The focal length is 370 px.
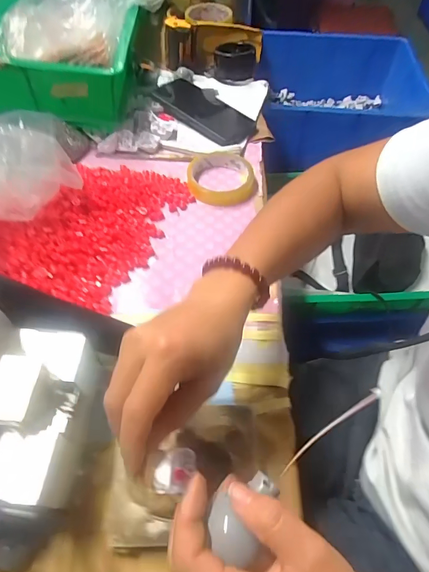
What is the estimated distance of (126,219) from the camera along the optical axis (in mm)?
482

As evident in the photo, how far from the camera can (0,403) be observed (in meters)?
0.247

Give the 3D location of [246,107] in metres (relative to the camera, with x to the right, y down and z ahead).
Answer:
(0.059, -0.336, 0.730)

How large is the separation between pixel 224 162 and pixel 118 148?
6.47 inches

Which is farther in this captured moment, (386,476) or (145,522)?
(386,476)

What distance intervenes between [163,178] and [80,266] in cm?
17.8

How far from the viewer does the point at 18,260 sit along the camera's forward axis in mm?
413

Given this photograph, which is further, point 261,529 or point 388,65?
point 388,65

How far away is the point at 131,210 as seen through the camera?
48.6cm

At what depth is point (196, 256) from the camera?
1.493 feet

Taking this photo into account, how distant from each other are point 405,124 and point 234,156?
27.24 inches

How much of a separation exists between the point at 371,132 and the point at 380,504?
929 mm

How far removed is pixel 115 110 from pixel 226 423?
484 millimetres

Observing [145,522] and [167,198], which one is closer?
[145,522]

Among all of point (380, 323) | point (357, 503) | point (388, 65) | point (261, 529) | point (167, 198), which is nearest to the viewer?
point (261, 529)

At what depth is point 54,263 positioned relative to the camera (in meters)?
0.416

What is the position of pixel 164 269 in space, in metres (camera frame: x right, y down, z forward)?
(-0.060, -0.017, 0.442)

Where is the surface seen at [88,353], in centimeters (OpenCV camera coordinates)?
(-10.4, 5.6, 30.2)

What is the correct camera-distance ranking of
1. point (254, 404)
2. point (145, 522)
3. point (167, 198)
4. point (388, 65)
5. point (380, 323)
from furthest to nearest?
1. point (388, 65)
2. point (380, 323)
3. point (167, 198)
4. point (254, 404)
5. point (145, 522)

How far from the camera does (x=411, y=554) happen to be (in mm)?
322

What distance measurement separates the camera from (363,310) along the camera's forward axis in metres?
0.773

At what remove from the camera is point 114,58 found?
2.063 feet

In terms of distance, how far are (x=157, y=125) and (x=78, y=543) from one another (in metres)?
0.533
